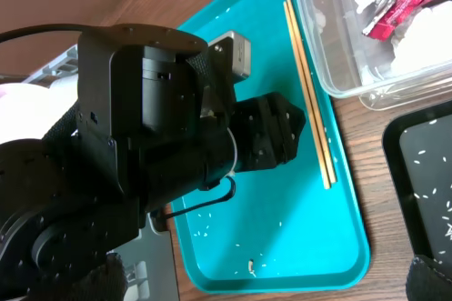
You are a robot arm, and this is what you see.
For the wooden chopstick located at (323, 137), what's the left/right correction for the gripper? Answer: Right 6.8 centimeters
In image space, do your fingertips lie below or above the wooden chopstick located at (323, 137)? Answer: Below
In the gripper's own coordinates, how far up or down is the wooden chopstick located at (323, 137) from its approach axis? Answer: Down 4.9 centimeters
